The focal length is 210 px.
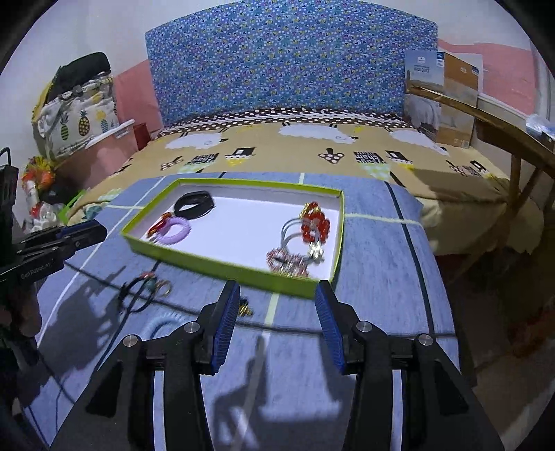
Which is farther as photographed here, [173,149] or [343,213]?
[173,149]

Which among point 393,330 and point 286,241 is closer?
point 393,330

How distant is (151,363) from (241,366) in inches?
4.18

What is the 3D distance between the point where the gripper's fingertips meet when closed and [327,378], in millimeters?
85

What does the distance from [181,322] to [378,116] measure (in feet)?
4.628

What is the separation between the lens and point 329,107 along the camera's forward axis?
1.132m

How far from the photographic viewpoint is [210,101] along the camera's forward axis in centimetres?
115.2

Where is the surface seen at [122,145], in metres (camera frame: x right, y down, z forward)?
(-0.841, -0.480, 0.878)

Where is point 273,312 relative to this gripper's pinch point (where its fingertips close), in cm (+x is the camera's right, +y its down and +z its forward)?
(-0.3, 3.5, 5.5)

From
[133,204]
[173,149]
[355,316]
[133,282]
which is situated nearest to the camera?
[355,316]

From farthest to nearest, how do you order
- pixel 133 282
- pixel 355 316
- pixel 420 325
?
pixel 133 282 → pixel 420 325 → pixel 355 316

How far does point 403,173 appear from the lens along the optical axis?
0.517 meters

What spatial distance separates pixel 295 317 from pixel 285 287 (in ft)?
0.097

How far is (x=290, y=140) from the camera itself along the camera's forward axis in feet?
2.476

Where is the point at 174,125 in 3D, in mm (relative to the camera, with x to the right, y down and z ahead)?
(-694, -733, 1206)

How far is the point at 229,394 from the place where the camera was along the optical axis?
0.419 ft

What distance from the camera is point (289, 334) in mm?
167

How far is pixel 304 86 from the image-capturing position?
105.9 cm

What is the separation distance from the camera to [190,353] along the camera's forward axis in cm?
6.2

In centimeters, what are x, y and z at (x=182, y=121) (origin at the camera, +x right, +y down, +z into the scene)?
(-65.2, -77.4, 123.9)

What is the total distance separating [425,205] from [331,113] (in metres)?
0.907

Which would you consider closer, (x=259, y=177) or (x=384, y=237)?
(x=384, y=237)

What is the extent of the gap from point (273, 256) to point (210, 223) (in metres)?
0.113

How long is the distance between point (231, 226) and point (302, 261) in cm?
11.3

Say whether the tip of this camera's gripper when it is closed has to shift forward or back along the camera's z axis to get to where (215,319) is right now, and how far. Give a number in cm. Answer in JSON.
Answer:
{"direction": "back", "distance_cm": 4.7}

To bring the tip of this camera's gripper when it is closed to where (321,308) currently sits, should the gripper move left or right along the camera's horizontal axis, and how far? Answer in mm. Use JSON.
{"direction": "right", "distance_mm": 21}

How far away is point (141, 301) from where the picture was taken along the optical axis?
0.193 meters
